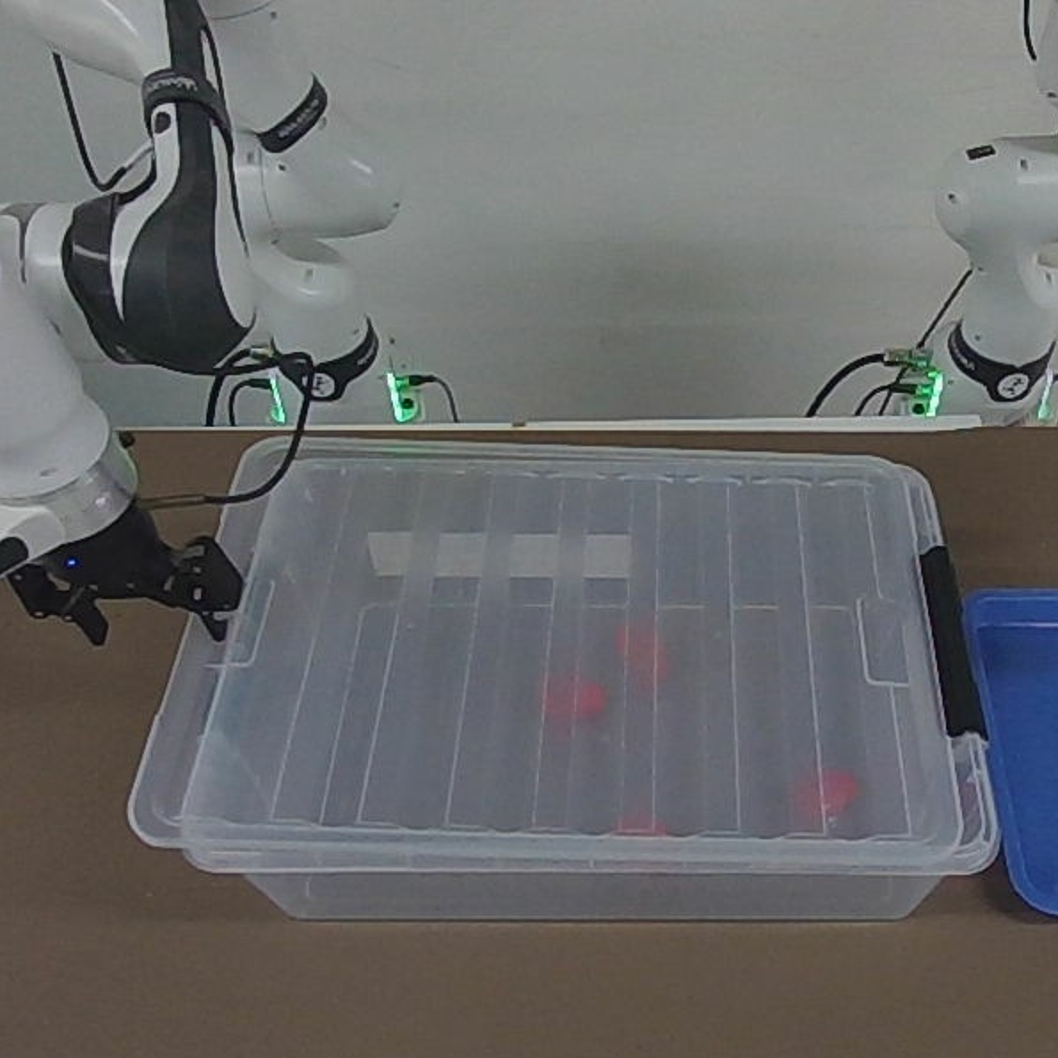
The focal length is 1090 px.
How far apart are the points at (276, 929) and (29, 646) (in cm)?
40.7
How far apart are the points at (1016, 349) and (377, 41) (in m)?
0.960
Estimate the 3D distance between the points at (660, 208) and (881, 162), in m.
0.343
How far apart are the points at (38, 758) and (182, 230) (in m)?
0.569
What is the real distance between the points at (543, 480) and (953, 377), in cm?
63.3
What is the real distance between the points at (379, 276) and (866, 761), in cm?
135.1
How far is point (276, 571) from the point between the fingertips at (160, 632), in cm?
10.0
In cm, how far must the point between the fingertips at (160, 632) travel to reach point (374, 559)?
17.3
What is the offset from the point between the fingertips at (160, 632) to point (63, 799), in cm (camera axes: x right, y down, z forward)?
-13.5, 14.7, 10.6
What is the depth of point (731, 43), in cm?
151.1
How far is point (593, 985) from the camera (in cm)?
87.8
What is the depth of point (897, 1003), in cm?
87.4
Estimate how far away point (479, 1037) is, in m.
0.854
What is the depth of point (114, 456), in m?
0.686
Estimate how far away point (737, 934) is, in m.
0.906
